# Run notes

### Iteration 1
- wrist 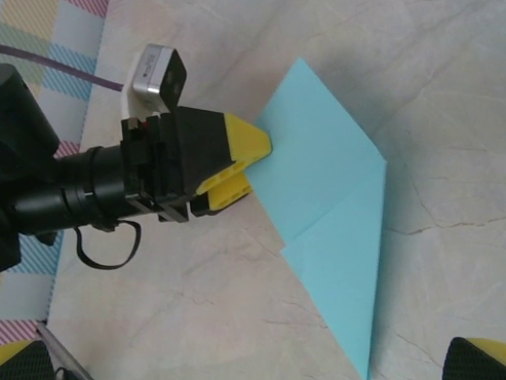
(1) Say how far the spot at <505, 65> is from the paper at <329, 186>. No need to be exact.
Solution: approx. 11 cm
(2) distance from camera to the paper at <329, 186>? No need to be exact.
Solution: approx. 26 cm
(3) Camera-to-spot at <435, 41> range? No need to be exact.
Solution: approx. 25 cm
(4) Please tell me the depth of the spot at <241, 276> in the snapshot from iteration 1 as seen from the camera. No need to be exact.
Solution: approx. 33 cm
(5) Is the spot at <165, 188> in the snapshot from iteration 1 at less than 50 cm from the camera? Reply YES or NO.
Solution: YES

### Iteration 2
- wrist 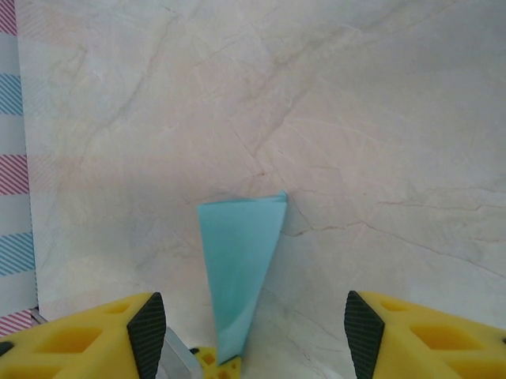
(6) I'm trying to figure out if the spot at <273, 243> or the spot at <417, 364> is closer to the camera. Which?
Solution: the spot at <417, 364>
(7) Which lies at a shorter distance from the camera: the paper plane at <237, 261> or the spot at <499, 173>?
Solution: the spot at <499, 173>

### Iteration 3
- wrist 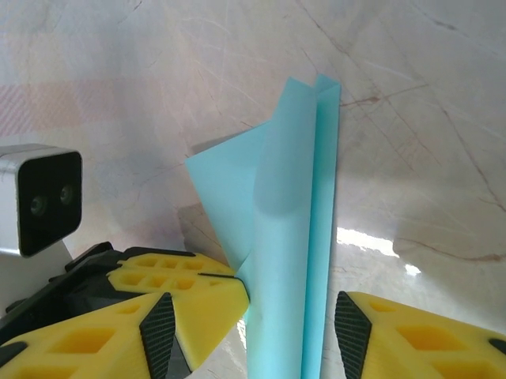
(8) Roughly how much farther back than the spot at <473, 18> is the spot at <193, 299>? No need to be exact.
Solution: approx. 6 cm
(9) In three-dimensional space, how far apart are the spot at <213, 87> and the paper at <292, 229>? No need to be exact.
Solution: approx. 7 cm
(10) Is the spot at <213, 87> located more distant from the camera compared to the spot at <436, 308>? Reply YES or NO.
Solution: YES
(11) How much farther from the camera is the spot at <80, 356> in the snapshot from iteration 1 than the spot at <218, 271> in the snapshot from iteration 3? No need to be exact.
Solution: 40 cm
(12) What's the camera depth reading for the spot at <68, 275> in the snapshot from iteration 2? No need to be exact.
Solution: approx. 54 cm
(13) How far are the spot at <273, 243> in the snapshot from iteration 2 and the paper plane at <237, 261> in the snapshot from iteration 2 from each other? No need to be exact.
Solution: approx. 4 cm
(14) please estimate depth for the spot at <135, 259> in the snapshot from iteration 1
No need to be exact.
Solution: approx. 49 cm
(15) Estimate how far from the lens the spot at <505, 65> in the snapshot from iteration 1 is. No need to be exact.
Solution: approx. 21 cm
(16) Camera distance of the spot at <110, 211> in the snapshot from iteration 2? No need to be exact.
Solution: approx. 41 cm
